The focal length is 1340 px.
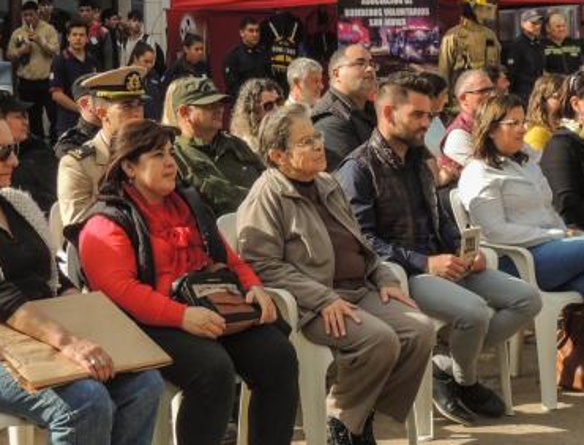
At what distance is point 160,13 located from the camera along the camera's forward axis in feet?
52.8

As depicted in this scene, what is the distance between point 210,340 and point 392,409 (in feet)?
3.17

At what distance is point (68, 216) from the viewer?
584cm

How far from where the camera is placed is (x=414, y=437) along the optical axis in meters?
5.39

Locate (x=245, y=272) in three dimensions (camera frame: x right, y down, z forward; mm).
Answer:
(-170, 181, 4925)

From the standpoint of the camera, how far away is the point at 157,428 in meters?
4.59

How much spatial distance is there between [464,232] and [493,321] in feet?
1.35

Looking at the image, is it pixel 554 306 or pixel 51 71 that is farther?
pixel 51 71

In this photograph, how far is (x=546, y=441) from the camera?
5.45m

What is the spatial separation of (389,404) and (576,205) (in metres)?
1.84

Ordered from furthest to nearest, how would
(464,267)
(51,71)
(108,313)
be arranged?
(51,71) > (464,267) > (108,313)

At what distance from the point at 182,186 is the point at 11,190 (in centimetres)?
64

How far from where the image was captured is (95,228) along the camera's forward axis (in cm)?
462

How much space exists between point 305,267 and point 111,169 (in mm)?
889

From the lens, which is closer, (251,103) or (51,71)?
(251,103)

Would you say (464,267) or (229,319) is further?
(464,267)

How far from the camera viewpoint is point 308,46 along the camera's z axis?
12.9m

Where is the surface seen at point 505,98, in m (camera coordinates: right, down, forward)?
(0.99, -0.58, 6.19)

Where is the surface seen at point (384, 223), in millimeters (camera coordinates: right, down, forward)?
(399, 3, 5789)

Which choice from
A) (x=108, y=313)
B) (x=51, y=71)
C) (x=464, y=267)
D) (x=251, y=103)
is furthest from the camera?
(x=51, y=71)

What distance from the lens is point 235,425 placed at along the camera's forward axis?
18.1 ft

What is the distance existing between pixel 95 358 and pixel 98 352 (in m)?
0.03

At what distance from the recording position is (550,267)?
6.08 metres
